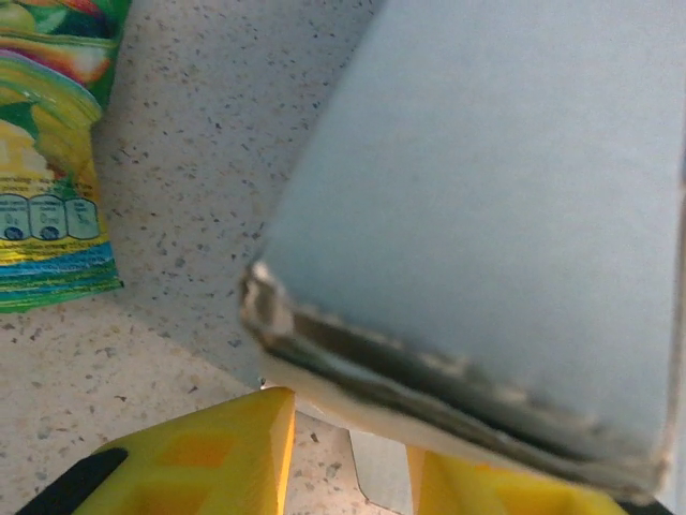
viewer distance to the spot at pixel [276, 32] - 194 millimeters
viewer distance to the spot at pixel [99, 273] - 120 millimeters
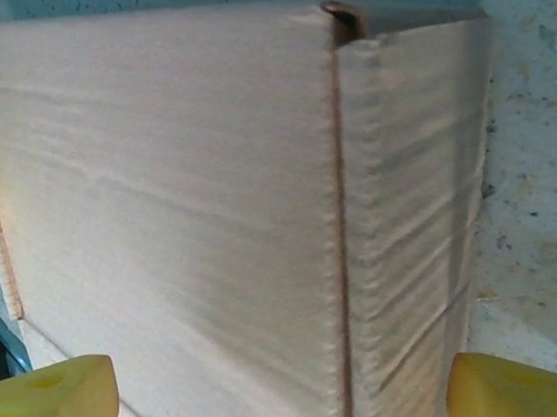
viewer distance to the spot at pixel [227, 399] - 107 millimeters
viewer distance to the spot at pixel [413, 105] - 72 millimeters
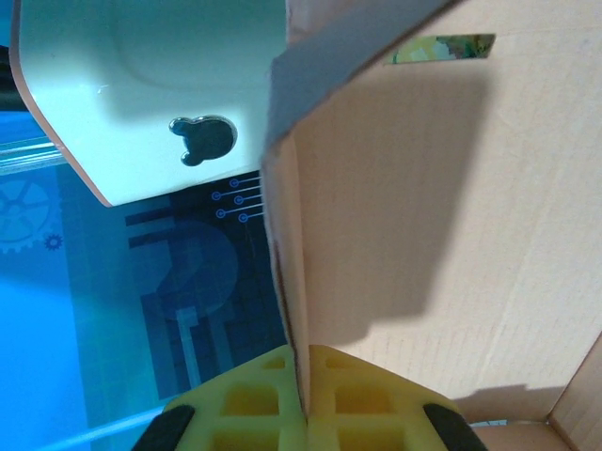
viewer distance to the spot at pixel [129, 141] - 225 millimeters
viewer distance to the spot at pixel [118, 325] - 615 millimeters
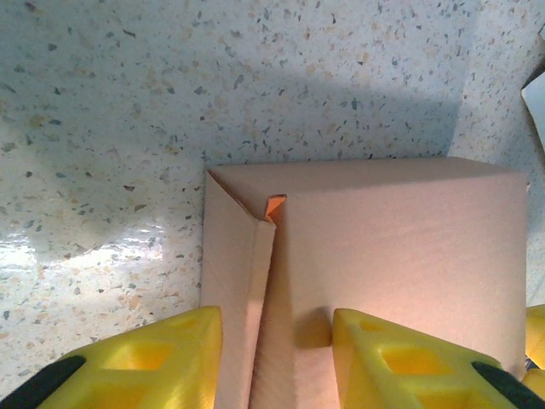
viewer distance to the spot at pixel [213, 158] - 115 millimeters
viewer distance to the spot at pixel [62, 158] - 91 millimeters
